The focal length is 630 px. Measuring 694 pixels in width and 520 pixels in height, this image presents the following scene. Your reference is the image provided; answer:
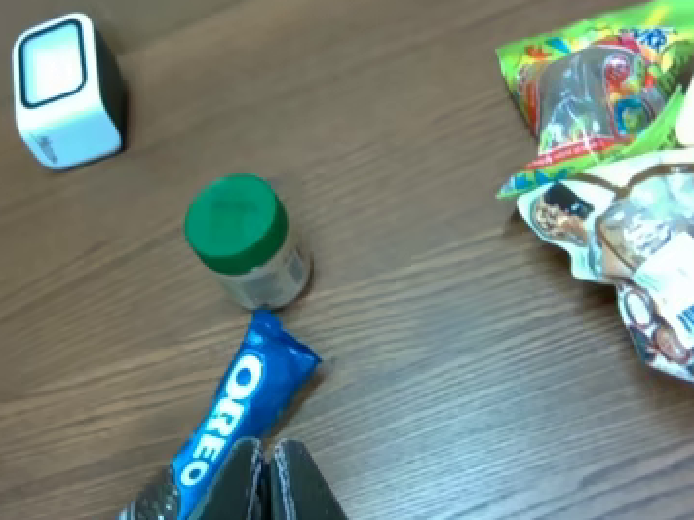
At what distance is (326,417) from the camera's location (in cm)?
41.3

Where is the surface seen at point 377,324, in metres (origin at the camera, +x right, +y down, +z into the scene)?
(0.019, 0.043, 0.437)

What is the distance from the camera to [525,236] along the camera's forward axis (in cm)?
44.5

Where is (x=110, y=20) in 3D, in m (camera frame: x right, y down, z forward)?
(-0.253, -0.257, 0.642)

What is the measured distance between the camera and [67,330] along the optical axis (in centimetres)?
49.6

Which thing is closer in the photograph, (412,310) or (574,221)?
(574,221)

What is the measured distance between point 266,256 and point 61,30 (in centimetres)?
35.0

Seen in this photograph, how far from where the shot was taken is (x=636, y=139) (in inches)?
15.97

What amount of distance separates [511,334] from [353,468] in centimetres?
12.9

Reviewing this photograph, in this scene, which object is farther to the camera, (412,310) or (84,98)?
(84,98)

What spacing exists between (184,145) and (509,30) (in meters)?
0.300

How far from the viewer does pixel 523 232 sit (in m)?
0.447

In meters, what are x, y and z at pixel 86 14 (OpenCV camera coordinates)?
(-0.274, -0.259, 0.628)

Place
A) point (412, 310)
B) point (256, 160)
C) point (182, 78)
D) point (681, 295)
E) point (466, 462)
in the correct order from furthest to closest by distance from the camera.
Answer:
point (182, 78)
point (256, 160)
point (412, 310)
point (466, 462)
point (681, 295)

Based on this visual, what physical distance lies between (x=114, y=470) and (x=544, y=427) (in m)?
0.281

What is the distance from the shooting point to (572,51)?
42.1 centimetres

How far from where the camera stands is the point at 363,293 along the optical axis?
1.480 ft

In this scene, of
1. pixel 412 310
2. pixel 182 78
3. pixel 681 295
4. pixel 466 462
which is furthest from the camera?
pixel 182 78

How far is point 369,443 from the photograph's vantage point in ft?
1.309

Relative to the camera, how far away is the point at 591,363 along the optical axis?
1.294 feet

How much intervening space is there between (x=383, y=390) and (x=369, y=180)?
17.0cm

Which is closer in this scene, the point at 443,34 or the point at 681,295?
the point at 681,295

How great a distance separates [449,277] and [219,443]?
0.187m
